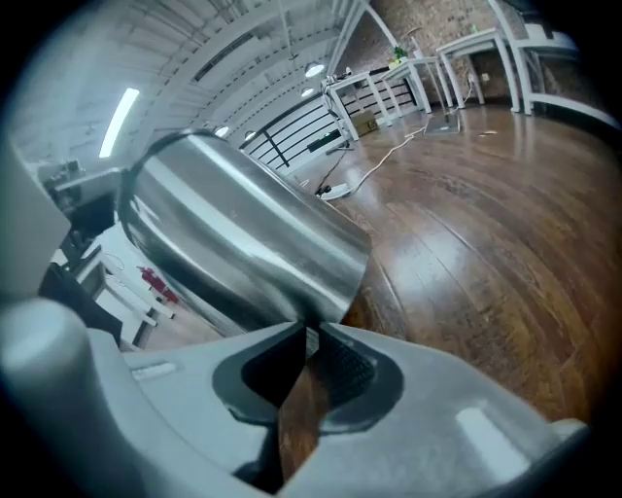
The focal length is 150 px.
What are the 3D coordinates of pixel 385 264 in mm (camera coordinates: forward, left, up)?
(278, -146, -27)

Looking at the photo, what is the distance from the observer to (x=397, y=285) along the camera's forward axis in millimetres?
235

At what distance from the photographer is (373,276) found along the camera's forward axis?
27.4 cm

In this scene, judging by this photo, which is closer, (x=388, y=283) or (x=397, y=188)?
(x=388, y=283)

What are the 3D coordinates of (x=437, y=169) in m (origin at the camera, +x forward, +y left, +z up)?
(0.377, -0.434, 0.282)

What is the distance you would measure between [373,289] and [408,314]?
0.077m

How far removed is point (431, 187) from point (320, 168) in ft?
3.839

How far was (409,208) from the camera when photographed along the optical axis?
341 mm

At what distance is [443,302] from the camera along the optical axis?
170 millimetres

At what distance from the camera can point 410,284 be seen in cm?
22.2

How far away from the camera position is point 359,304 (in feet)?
0.823

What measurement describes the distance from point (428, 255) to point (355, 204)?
318mm

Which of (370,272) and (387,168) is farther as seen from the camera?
(387,168)

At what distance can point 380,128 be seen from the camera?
1533 millimetres

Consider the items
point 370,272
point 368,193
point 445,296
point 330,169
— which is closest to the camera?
point 445,296

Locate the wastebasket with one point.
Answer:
(234, 238)

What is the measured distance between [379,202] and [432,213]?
0.567 feet

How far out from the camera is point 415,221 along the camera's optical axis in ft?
0.998
